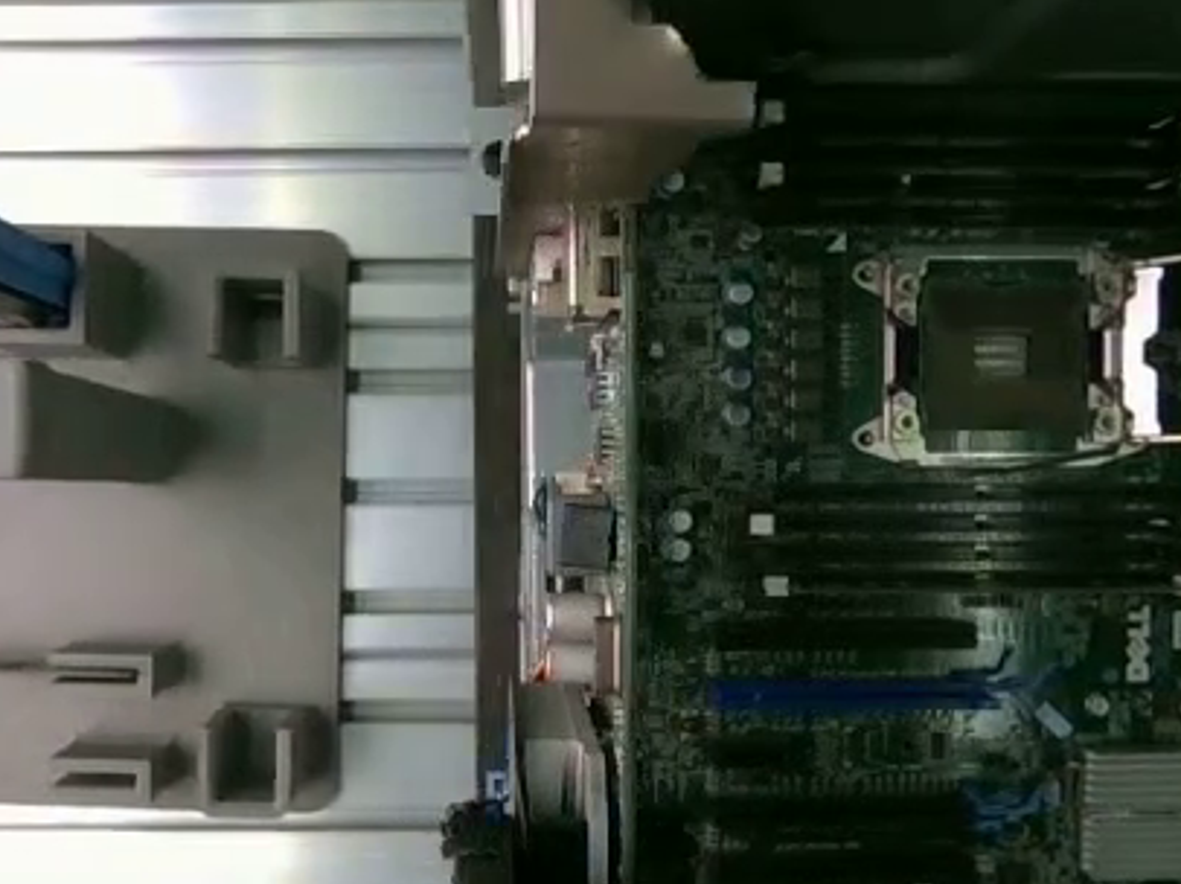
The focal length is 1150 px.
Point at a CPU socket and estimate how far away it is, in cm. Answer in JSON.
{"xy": [1005, 338], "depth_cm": 38.9}
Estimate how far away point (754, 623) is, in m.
0.392
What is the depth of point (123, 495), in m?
0.407
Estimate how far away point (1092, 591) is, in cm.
39.1
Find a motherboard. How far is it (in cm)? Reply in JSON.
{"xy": [1016, 434], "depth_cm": 39.0}
